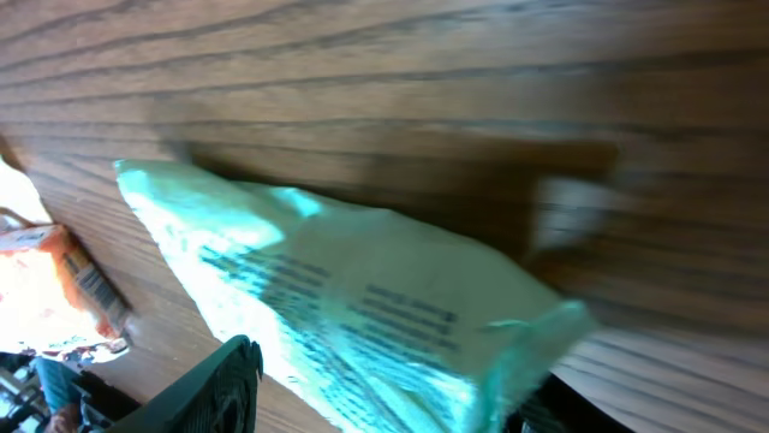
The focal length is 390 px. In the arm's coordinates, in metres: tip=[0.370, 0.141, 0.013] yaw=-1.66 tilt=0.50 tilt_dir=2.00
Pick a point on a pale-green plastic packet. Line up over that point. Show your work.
Pale-green plastic packet: pixel (412, 334)
Spot straight below the gripper: (412, 298)
Error right in the image: about 0.011 m
Error up in the image: about 0.027 m (measured parallel to the ground, though from here the point appears below the landing spot)
Image right, in the arm's axes = (cos(yaw), sin(yaw)) = (cos(-1.66), sin(-1.66)) = (-0.089, -0.996)
Image up, in the arm's axes = (-sin(yaw), cos(yaw)) = (0.996, -0.089)
Move = error right * image right + error up * image up = 0.011 * (-0.089, -0.996) + 0.027 * (0.996, -0.089) = (0.026, -0.013) m
Target = tip + move = (0.370, 0.141) + (0.026, -0.013) = (0.396, 0.128) m
Length of the move = sqrt(0.026^2 + (-0.013)^2) = 0.029 m
Lined up before moving (within 0.02 m)? 0.029 >= 0.02, so no
